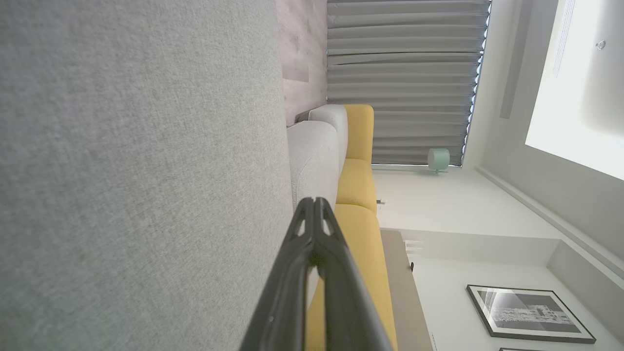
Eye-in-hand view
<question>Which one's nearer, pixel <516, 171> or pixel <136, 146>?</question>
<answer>pixel <136, 146></answer>
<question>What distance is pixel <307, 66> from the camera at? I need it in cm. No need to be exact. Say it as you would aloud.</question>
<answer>two hundred thirteen centimetres</answer>
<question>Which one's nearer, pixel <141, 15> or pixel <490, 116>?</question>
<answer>pixel <141, 15></answer>
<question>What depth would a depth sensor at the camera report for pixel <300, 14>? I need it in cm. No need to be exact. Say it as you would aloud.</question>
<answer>one hundred eighty-one centimetres</answer>
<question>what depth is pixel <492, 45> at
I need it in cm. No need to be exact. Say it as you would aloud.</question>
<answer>two hundred eighty-eight centimetres</answer>
